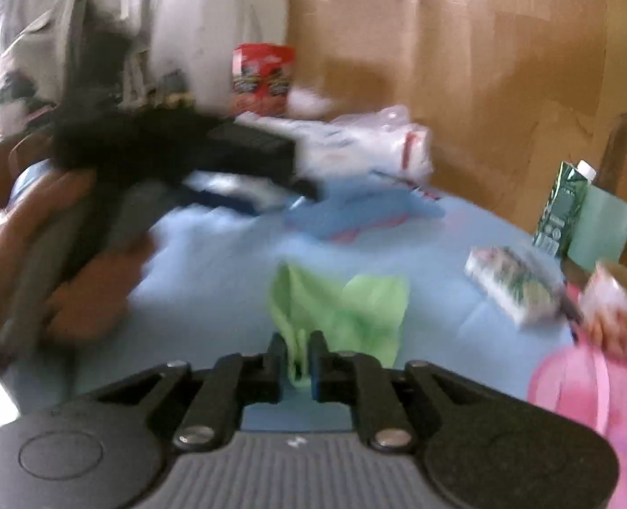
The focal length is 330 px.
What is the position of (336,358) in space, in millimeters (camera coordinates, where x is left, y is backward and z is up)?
(-7, -96, -31)

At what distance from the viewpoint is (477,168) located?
47.8cm

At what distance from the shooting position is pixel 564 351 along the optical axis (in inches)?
7.19

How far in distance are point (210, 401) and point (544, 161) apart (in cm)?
52.5

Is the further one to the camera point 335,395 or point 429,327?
point 429,327

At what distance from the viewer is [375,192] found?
31.9 centimetres

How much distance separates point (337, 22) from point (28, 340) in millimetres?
722

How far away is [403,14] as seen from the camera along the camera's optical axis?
0.465m

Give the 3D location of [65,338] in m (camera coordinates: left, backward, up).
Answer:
(0.125, -0.129, -0.042)

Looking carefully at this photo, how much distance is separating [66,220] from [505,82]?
1.808ft

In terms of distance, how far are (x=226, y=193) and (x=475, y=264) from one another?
216mm

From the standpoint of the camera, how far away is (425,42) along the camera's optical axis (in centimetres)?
46.1

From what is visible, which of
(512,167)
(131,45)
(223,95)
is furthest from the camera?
(223,95)

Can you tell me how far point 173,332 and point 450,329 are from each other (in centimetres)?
17.3

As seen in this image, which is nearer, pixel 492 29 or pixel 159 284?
pixel 159 284

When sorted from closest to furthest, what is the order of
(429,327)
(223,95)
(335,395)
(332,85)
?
(335,395) → (429,327) → (332,85) → (223,95)

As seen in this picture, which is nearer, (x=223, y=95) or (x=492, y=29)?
(x=492, y=29)

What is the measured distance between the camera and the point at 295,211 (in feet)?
0.963

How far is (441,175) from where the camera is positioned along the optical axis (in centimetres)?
52.7

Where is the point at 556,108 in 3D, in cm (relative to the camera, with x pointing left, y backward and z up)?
(-35.7, -34.9, 21.2)

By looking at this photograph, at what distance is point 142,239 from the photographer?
0.535ft

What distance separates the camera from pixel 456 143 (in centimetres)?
49.2

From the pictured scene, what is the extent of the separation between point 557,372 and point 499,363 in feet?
0.156
